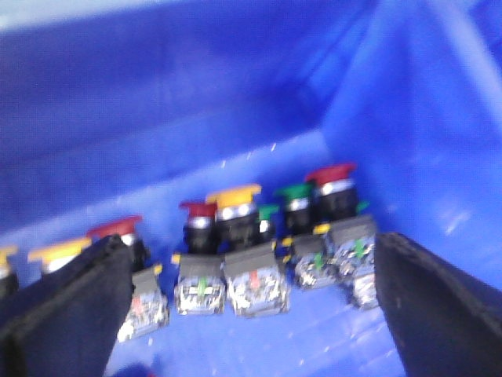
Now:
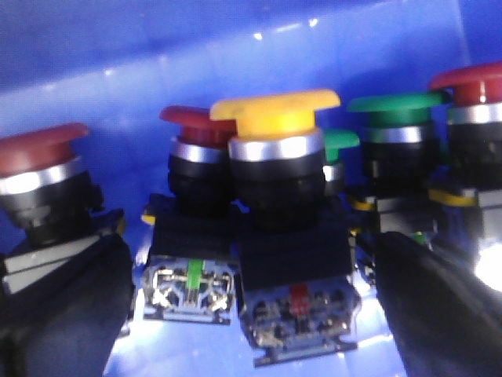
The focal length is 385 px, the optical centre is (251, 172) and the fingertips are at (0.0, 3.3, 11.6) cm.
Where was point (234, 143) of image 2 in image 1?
[217, 212]
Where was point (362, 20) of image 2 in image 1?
[275, 152]
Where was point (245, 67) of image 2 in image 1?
[218, 179]
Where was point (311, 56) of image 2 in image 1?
[249, 171]
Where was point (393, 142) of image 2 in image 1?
[295, 210]
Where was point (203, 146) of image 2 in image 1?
[201, 218]
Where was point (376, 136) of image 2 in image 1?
[287, 207]
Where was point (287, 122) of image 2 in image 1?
[241, 197]
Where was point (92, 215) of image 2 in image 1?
[146, 262]
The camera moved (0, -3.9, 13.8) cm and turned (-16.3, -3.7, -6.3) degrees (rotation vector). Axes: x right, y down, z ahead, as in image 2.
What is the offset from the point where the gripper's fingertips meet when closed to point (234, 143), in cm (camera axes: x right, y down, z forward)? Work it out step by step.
In image 1: (217, 212)
Lens distortion: small
With the camera's turn undone = (217, 212) rotated by (16.3, 3.7, 6.3) degrees = (244, 99)
Shift in y = 99 - 143 = -44 px
Pixels from centre = 99 - 172 = -73 px
Depth = (focal length * move down - pixels from centre * move ahead) / shift = (385 * (-3.9) - (-73) * 13.8) / (-44) = (-1501.5 - (-1007.4)) / (-44) = -494.1 / (-44) = 11.2 cm
Right of the camera = (x - centre x) * depth / focal length = (234 - 251) * 11.2 / 385 = -0.5 cm
Down from the camera = (y - centre y) * depth / focal length = (143 - 172) * 11.2 / 385 = -0.8 cm
From the fingertips = (right, down, depth) - fingertips = (-0.5, -0.8, 11.2) - (0.0, 3.3, 11.6) = (-0.5, -4.1, -0.4) cm
Between the fingers? no
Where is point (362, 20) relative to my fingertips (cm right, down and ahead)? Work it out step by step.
In image 1: (275, 152)
Lens distortion: small
With the camera's turn undone = (275, 152) rotated by (16.3, 3.7, 6.3) degrees = (311, 42)
Shift in x = 311 - 362 = -51 px
Pixels from centre = 311 - 251 = 60 px
Depth = (focal length * move right - pixels from centre * move ahead) / shift = (385 * 0 - 60 * 13.8) / (-51) = (0 - 828) / (-51) = -828 / (-51) = 16.2 cm
Right of the camera = (x - centre x) * depth / focal length = (362 - 251) * 16.2 / 385 = 4.7 cm
Down from the camera = (y - centre y) * depth / focal length = (20 - 172) * 16.2 / 385 = -6.4 cm
From the fingertips = (right, down, depth) - fingertips = (4.7, -6.4, 16.2) - (0.0, 3.3, 11.6) = (4.7, -9.7, 4.6) cm
Between the fingers? no
